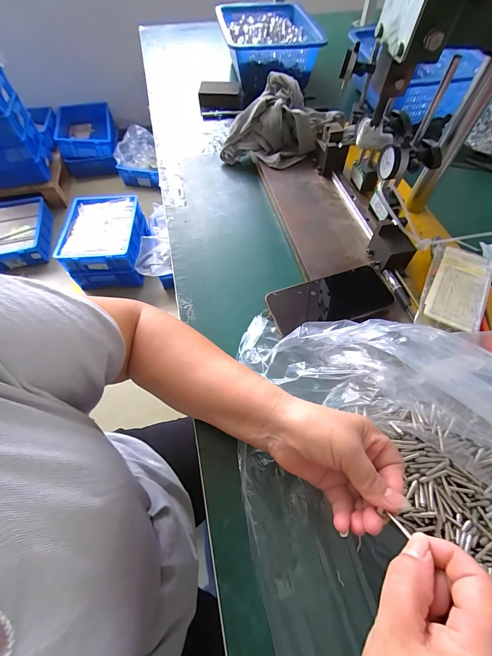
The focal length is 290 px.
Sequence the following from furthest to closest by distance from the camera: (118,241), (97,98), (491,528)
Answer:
(97,98) > (118,241) > (491,528)

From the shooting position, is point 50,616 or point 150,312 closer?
point 50,616

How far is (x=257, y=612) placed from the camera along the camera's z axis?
0.226 m

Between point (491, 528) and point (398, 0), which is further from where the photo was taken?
point (398, 0)

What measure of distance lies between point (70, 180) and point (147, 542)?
241.5 cm

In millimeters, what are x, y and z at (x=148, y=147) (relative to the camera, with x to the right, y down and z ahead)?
(-588, -1099, 1862)

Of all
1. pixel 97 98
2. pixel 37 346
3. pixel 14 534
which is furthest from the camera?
pixel 97 98

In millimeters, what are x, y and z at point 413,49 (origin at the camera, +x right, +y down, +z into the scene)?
(163, -268, 286)

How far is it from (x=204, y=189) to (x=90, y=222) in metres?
1.122

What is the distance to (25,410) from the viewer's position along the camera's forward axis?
0.203m

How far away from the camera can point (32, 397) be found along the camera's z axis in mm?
215

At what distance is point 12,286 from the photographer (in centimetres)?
23.1

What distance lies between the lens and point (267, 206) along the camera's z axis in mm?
537

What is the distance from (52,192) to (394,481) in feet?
7.265

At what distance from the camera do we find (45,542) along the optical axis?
0.553 feet

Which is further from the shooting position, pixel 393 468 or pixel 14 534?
pixel 393 468

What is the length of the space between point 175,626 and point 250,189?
26.53 inches

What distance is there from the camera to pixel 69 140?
1946mm

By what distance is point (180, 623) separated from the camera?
0.327m

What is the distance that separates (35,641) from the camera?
0.150 metres

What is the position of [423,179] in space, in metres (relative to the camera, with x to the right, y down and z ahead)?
(0.275, -0.227, 0.441)

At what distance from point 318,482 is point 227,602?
0.125 meters

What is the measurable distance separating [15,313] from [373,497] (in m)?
0.299
